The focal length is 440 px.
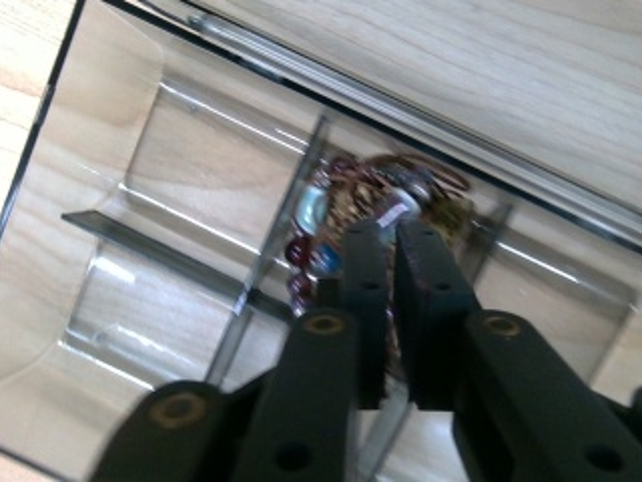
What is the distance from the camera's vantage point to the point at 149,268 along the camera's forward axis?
0.161 metres

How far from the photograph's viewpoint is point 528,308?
0.144 m

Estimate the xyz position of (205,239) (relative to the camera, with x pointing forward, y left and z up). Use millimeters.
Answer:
(156, 40, 0)

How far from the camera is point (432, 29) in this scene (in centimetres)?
13.9

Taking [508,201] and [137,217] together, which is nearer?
[508,201]

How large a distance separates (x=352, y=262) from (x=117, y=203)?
10.8 cm

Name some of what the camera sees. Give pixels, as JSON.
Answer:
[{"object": "beaded bracelet", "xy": [313, 215]}]

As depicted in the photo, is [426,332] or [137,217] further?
[137,217]

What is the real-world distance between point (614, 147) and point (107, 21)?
17.4cm

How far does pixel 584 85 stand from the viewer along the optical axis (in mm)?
135

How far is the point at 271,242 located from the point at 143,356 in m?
0.065

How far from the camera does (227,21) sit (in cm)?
14.6

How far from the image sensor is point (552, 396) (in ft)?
0.175

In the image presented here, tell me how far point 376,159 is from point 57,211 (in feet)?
0.381

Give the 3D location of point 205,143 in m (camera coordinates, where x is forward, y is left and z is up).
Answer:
(0.152, 0.039, 0.033)

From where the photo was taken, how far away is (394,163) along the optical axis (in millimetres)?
134

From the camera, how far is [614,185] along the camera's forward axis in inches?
5.41

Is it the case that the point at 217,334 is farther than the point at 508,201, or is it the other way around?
the point at 217,334
